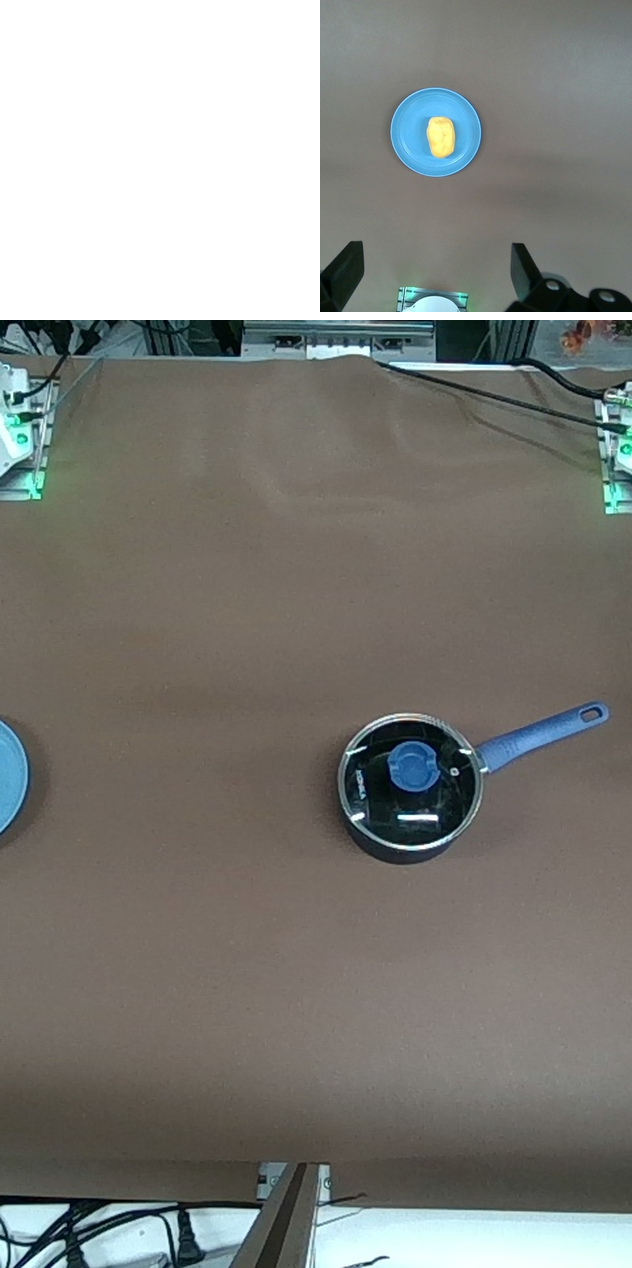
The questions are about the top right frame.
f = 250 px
1. need to line the fingers up with the plate seen at (x=406, y=134), which way, left or right?
Left
2. Measure how far the potato seen at (x=441, y=136) is from the gripper's fingertips. Measure in cm. Roughly is fine.
38 centimeters
3. Looking down the gripper's axis, how far ahead of the tips is the plate seen at (x=406, y=134) in cm? Roughly is fine.
42 centimeters
4. In this wrist-cam shot, should you move up or down to point straight at the plate seen at (x=406, y=134)?
Up
